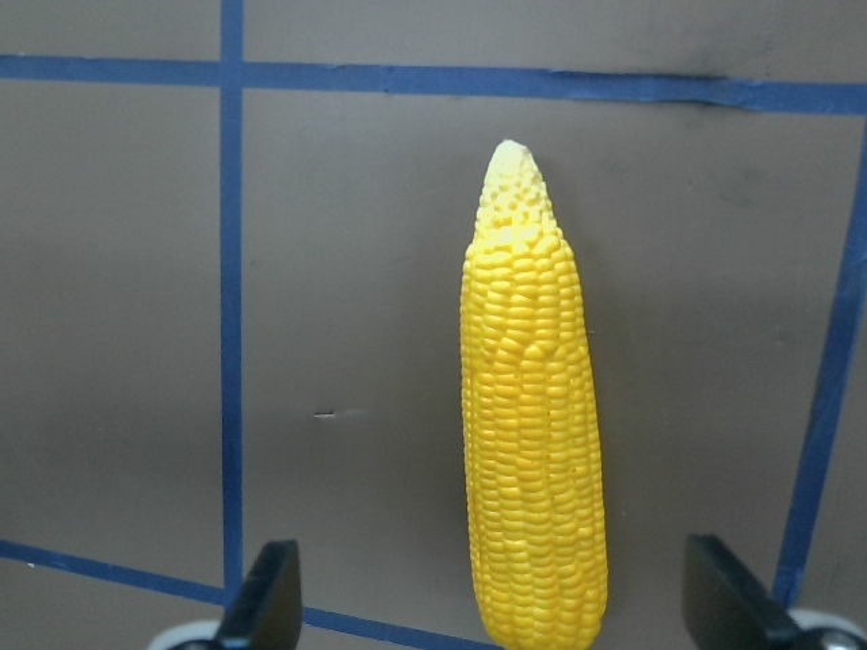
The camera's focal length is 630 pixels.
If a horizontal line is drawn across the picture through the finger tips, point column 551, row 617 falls below it.
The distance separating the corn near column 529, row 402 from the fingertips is 2 in.
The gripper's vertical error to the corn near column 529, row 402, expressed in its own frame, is 1 in up.
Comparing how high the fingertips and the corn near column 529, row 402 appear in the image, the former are lower.
